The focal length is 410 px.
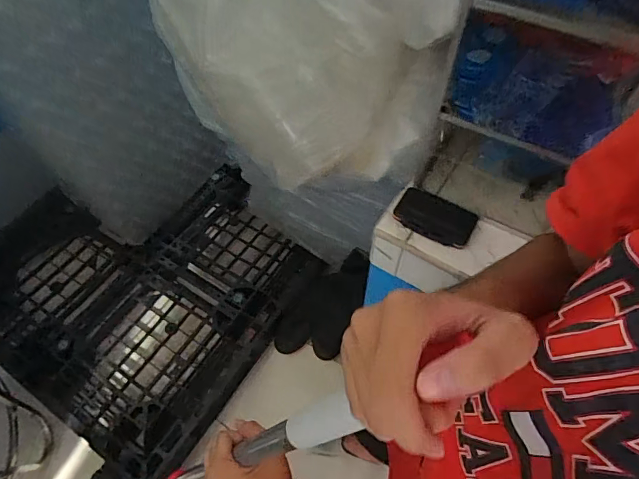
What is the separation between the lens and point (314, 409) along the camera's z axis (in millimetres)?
1268

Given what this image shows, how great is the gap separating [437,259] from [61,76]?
1.03 meters

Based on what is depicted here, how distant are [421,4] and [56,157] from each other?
113.3 cm

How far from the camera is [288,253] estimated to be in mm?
1473

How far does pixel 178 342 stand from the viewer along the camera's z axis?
52.20 inches

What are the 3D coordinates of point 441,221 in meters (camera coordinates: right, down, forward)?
(0.199, -0.030, 0.659)

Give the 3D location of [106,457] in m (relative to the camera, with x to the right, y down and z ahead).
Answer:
(-0.585, 0.600, 1.116)

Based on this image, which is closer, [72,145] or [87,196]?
[72,145]

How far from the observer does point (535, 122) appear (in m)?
0.57

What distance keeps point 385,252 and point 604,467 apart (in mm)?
487

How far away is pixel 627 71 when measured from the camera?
21.84 inches

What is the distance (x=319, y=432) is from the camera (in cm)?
123.1

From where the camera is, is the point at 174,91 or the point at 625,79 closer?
the point at 625,79

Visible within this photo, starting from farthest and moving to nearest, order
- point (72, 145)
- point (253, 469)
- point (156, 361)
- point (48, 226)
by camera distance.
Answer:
1. point (48, 226)
2. point (156, 361)
3. point (72, 145)
4. point (253, 469)

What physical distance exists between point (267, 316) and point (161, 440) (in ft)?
1.53

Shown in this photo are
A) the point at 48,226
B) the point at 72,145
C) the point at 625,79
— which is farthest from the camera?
the point at 48,226

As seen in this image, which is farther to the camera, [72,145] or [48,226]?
[48,226]

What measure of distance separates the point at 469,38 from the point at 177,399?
1189 millimetres

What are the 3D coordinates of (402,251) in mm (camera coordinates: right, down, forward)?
(135, 20, 658)

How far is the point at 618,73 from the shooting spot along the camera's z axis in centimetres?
55.7

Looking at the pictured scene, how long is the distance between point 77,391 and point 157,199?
2.113 ft

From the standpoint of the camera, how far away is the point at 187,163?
4.924 feet

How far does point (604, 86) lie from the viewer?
56.0 cm
